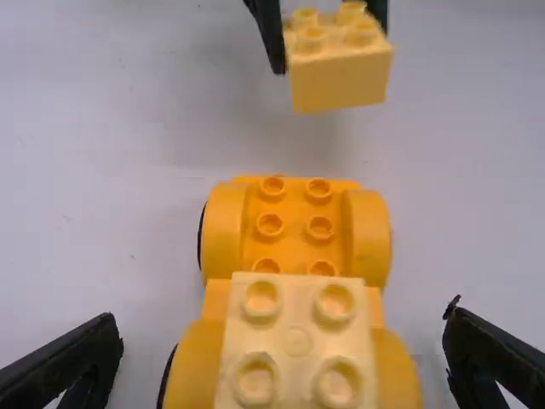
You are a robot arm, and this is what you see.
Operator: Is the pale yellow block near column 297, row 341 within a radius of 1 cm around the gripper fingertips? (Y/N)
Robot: N
